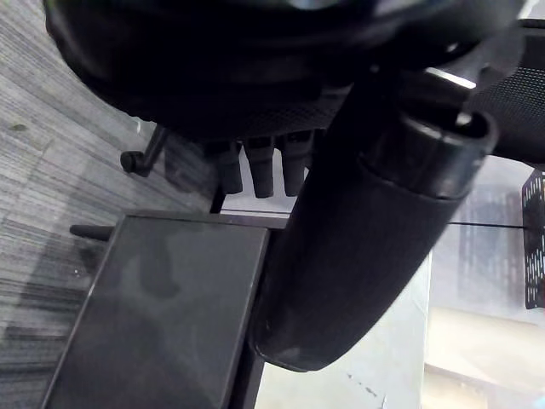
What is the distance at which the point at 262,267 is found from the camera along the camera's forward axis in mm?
337

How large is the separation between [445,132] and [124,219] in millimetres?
566

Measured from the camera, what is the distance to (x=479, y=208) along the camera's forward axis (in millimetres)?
708

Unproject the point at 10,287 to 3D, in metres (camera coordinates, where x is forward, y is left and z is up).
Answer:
(0.562, 0.616, -0.162)

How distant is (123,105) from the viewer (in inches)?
2.18

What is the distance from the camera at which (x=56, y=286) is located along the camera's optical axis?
0.64m

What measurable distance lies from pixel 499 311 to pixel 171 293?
28.10 inches

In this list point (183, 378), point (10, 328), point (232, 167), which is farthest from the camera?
point (10, 328)

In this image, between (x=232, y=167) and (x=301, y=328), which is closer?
(x=301, y=328)

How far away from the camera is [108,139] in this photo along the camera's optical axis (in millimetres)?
721

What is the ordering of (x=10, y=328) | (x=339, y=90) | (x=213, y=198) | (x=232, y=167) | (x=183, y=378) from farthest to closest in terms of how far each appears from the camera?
(x=213, y=198)
(x=10, y=328)
(x=183, y=378)
(x=232, y=167)
(x=339, y=90)

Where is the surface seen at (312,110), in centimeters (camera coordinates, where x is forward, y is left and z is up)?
(6.2, -0.6, 2.5)

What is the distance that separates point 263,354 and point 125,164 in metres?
0.84

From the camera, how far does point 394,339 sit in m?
0.25

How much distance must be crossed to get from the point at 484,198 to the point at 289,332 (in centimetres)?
85.6

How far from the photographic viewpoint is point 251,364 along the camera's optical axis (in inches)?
11.35

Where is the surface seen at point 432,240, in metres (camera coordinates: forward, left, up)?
(0.050, -0.029, -0.005)

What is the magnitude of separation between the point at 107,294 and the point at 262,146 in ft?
1.47

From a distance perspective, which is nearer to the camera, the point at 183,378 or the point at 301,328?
the point at 301,328

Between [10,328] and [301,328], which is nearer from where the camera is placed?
[301,328]

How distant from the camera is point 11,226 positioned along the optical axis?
55.8cm

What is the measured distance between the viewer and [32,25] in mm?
550

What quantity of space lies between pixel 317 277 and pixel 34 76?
32.92 inches
